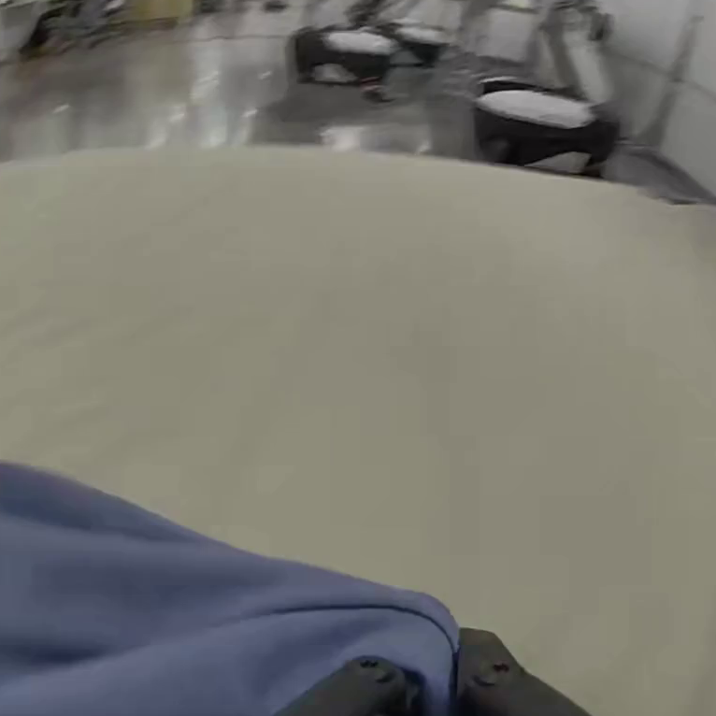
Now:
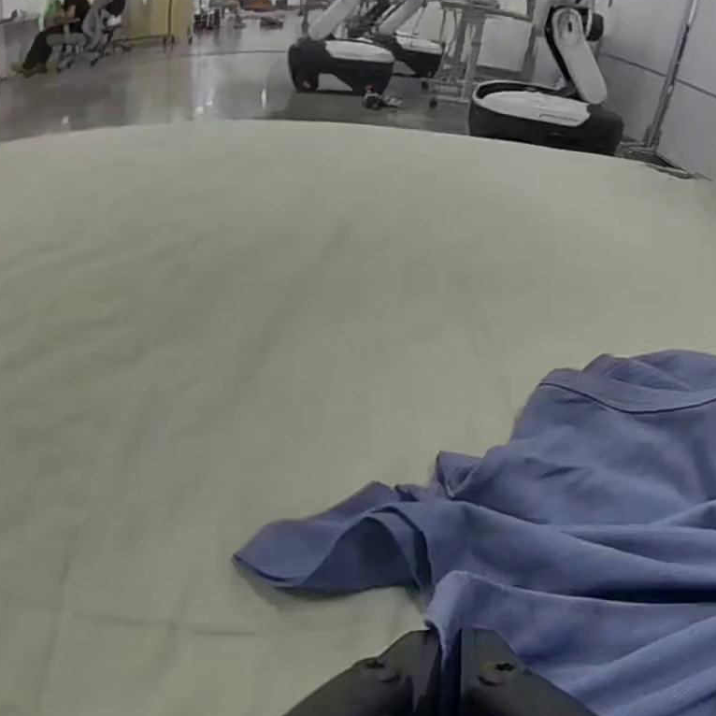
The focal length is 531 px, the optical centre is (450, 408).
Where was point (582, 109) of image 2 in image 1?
[584, 111]
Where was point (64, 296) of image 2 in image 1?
[55, 375]
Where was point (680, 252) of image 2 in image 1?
[666, 306]
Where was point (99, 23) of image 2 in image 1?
[100, 6]
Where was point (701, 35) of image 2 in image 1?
[708, 37]
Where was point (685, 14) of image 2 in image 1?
[693, 13]
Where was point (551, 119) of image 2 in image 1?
[552, 121]
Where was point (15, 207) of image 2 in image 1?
[5, 253]
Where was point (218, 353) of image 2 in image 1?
[204, 452]
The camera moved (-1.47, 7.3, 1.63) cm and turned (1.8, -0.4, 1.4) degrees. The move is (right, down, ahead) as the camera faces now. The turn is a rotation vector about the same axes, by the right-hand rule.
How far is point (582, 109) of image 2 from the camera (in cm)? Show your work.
Match in image 1: (584, 111)
Lens distortion: too large to triangulate
Depth by eye ≈ 214.7 cm
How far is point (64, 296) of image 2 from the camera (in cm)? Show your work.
Match in image 1: (55, 375)
Lens distortion: too large to triangulate
Depth by eye ≈ 31.2 cm
